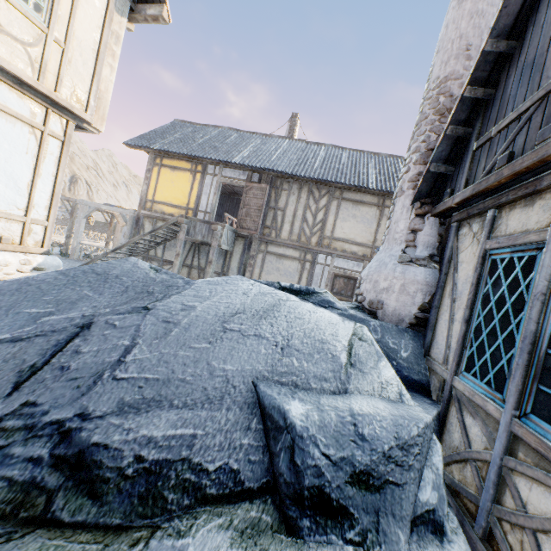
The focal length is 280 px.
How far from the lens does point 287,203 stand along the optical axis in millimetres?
12250

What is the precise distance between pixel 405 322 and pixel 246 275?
30.2ft

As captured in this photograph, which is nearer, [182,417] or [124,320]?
[182,417]

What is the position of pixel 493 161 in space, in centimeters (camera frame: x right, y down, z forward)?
(220, -115, 277)

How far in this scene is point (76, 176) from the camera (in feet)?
232

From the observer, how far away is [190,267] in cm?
1280

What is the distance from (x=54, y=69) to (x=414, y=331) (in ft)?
25.6

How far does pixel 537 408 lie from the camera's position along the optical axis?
1879 millimetres

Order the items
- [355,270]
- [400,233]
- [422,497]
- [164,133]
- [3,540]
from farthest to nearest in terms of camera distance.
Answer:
1. [164,133]
2. [355,270]
3. [400,233]
4. [422,497]
5. [3,540]

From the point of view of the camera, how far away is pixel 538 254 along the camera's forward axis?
85.6 inches

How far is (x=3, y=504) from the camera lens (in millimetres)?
1517

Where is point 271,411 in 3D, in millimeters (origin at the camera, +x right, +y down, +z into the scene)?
(-29, 1014, 2047)

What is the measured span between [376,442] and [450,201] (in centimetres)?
296

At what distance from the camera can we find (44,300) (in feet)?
8.23

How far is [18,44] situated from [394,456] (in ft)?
25.6

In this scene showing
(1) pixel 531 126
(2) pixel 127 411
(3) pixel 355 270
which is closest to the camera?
(2) pixel 127 411

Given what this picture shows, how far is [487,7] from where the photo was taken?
4.10 m

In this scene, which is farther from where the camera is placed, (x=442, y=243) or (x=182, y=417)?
(x=442, y=243)

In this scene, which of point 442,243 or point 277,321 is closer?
point 277,321

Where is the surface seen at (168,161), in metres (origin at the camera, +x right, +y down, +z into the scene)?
(-5.08, -5.40, 13.05)

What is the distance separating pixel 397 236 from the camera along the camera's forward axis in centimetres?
430

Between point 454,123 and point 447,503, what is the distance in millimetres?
4080

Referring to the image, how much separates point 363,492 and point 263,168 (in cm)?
1162
